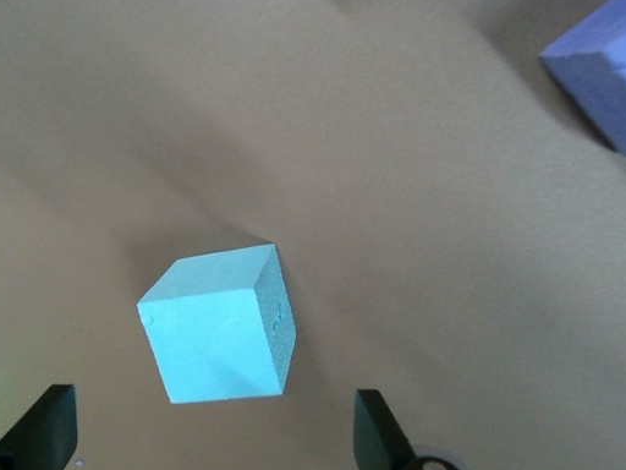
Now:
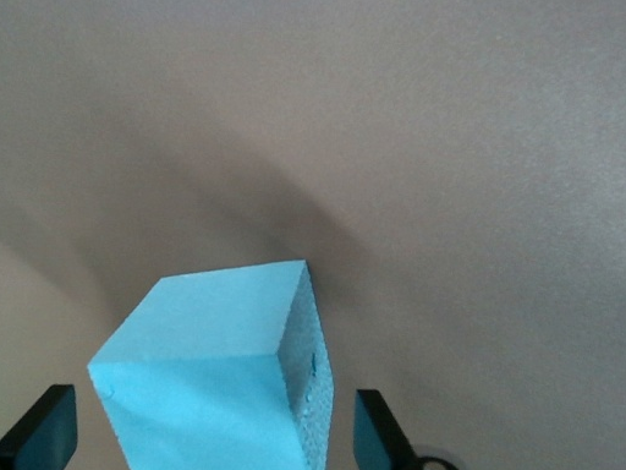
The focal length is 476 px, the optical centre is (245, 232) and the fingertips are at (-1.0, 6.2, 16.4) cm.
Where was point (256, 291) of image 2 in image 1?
[241, 261]
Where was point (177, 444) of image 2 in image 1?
[194, 355]
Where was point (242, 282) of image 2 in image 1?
[232, 257]
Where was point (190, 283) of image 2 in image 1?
[198, 260]
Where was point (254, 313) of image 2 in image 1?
[241, 274]
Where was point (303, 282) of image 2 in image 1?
[272, 255]
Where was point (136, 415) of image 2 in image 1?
[167, 336]
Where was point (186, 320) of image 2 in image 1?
[197, 280]
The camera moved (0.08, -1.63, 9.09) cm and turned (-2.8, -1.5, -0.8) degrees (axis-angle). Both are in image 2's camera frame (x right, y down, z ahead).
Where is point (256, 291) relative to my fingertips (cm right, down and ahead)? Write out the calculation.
In image 1: (241, 261)
Lens distortion: small
Without the rotation = (241, 261) rotated by (2.8, 1.5, 0.8) degrees = (253, 238)
Parallax in y = 238 − 291 = -53 px
Pixels from centre = 238 − 232 = 6 px
Depth = (focal length × move down − pixels from centre × move ahead) / parallax = (476 × (-1.63) − 6 × 9.09) / (-53) = (-775.88 − 54.54) / (-53) = -830.42 / (-53) = 15.7 cm
Right of the camera = (x − centre x) × depth / focal length = (256 − 245) × 15.7 / 476 = 0.4 cm
Down from the camera = (y − centre y) × depth / focal length = (291 − 232) × 15.7 / 476 = 1.9 cm
Offset = (right, down, depth) − fingertips = (0.4, 1.9, 15.7) − (-1.0, 6.2, 16.4) = (1.4, -4.3, -0.7) cm
Between the fingers? no
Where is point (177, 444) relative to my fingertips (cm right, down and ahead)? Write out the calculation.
In image 1: (194, 355)
Lens distortion: small
Without the rotation = (194, 355) rotated by (2.8, 1.5, 0.8) degrees = (206, 330)
Parallax in y = 330 − 444 = -114 px
Pixels from centre = 330 − 232 = 98 px
Depth = (focal length × move down − pixels from centre × move ahead) / parallax = (476 × (-1.63) − 98 × 9.09) / (-114) = (-775.88 − 890.82) / (-114) = -1666.7 / (-114) = 14.6 cm
Right of the camera = (x − centre x) × depth / focal length = (177 − 245) × 14.6 / 476 = -2.1 cm
Down from the camera = (y − centre y) × depth / focal length = (444 − 232) × 14.6 / 476 = 6.5 cm
Offset = (right, down, depth) − fingertips = (-2.1, 6.5, 14.6) − (-1.0, 6.2, 16.4) = (-1.1, 0.3, -1.8) cm
Between the fingers? yes
